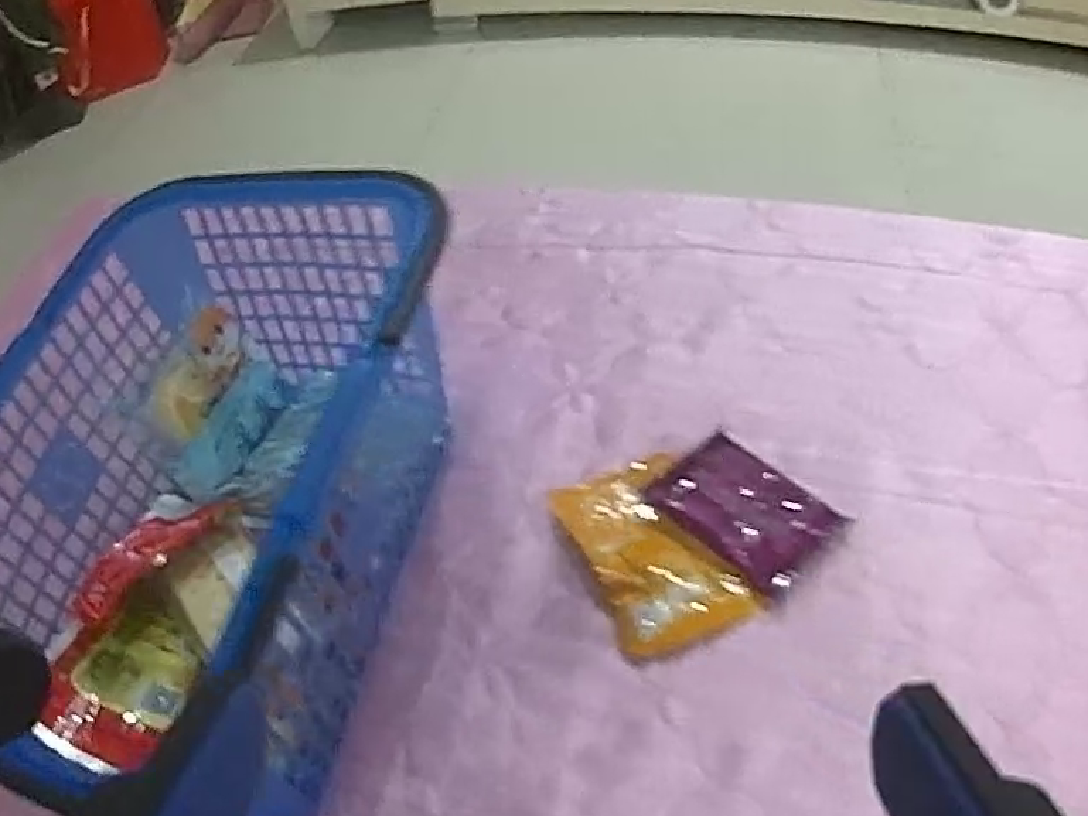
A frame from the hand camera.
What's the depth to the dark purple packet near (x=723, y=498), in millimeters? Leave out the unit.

350

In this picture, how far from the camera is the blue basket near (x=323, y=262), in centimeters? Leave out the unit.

35.7

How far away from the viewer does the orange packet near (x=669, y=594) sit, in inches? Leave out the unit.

13.0

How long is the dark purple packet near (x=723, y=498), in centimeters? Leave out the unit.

6.7

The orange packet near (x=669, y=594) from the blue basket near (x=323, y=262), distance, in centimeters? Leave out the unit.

20.0

